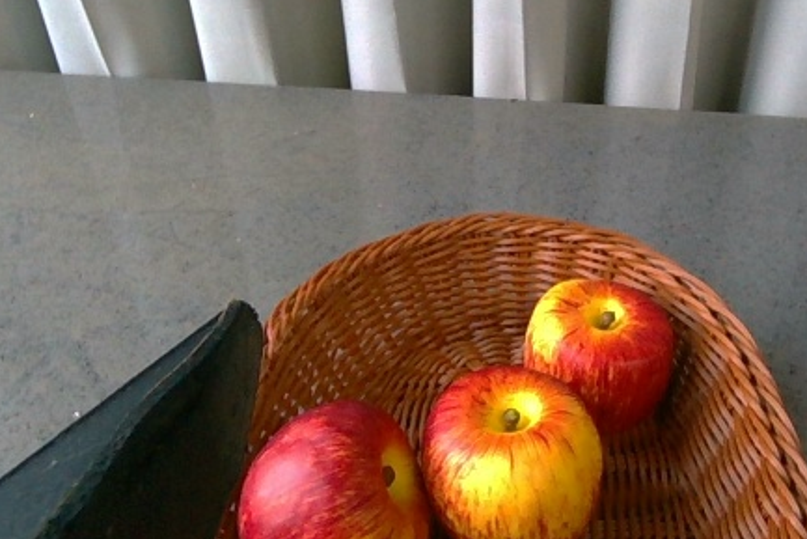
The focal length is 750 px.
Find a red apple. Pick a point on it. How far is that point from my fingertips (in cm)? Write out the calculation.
Where the fingertips would meet: at (552, 330), depth: about 10.2 cm
Red apple: at (597, 334), depth: about 33.7 cm
Forward = object depth - fingertip depth = 33.7 - 10.2 = 23.5 cm
Right of the fingertips: about 4.1 cm
Down from the fingertips: about 5.1 cm
Distance = sqrt(forward^2 + right^2 + down^2) = sqrt(23.5^2 + 4.1^2 + 5.1^2) = 24.4 cm
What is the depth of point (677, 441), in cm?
34.9
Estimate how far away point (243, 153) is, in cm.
63.4
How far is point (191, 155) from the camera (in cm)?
63.2
